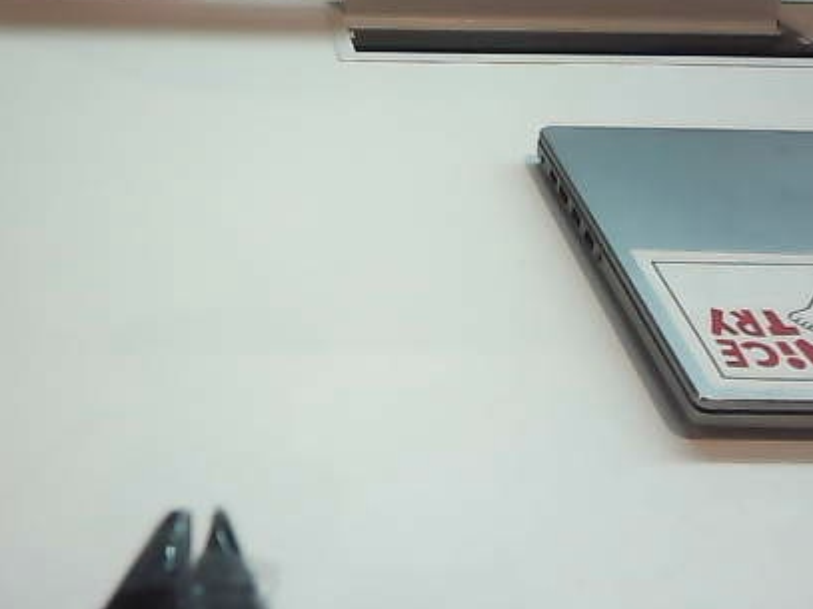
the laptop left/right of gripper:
Right.
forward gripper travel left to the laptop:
0.289 m.
